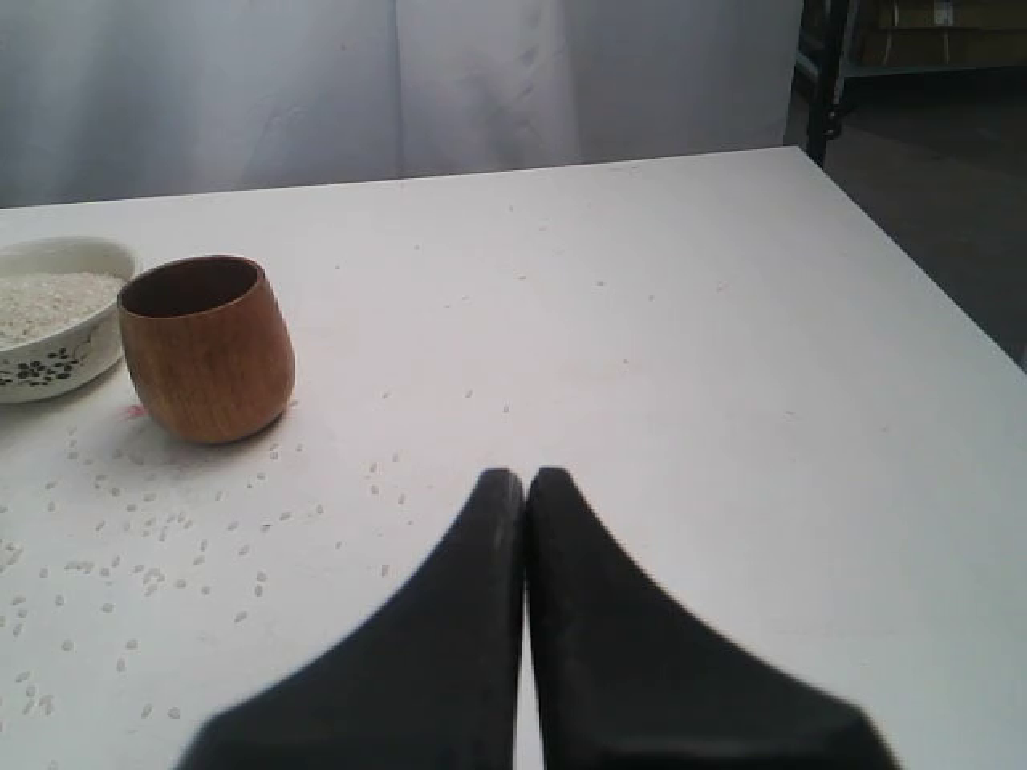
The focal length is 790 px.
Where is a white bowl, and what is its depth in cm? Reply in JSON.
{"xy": [56, 312], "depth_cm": 43.1}
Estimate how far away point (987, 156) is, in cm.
231.3
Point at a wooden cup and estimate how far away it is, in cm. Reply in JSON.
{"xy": [206, 348], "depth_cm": 34.6}
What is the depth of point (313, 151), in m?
0.841
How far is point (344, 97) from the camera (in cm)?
81.3
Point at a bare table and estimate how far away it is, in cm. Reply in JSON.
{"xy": [722, 369], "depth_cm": 43.6}
